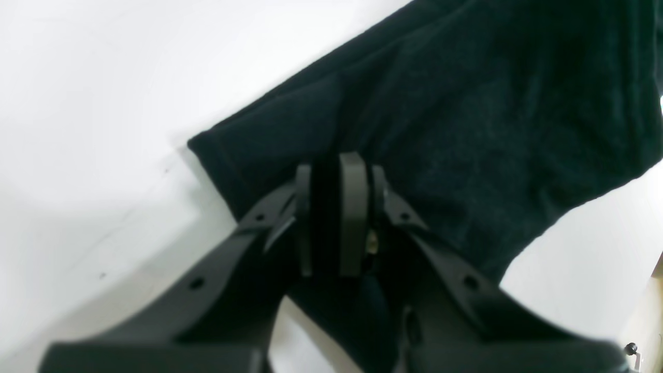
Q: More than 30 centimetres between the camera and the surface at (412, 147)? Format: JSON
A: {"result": false}
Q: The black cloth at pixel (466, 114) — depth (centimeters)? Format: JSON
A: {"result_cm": 14.1}
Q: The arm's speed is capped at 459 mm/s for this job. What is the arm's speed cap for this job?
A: The speed cap is 459 mm/s.
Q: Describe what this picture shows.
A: A dark, crumpled piece of fabric lies on a white surface, with the blurry black jaws of a gripper in front of it at the bottom of the view.
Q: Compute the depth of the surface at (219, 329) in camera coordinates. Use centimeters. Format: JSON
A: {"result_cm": 5.9}
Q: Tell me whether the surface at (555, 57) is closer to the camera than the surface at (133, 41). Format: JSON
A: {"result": false}
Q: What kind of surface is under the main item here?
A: It is a plain white, smooth-looking surface.
